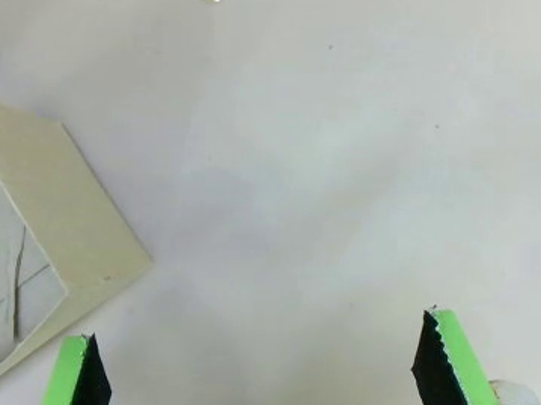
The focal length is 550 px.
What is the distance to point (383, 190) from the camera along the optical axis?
0.236 meters

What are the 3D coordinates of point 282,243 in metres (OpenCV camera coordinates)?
(0.005, 0.018, 0.239)

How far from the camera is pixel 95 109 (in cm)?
24.8

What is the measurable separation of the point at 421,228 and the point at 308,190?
0.053m

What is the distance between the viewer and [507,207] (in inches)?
9.11

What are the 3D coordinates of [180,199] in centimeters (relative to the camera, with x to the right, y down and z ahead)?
(-4.0, -0.1, 24.3)

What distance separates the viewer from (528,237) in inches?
9.06

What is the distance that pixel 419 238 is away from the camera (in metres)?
0.234

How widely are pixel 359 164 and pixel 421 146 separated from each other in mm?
29

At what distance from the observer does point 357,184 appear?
0.779 ft

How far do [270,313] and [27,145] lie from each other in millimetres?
125

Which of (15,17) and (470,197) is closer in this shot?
(470,197)

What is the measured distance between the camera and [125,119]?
0.810 ft

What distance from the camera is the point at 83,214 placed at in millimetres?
203

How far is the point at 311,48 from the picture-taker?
0.241m

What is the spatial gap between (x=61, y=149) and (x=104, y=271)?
70 mm

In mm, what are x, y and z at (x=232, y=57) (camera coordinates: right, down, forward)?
(-17, -66, 244)

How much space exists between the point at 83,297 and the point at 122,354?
0.240 feet

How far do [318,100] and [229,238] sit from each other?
0.073 meters
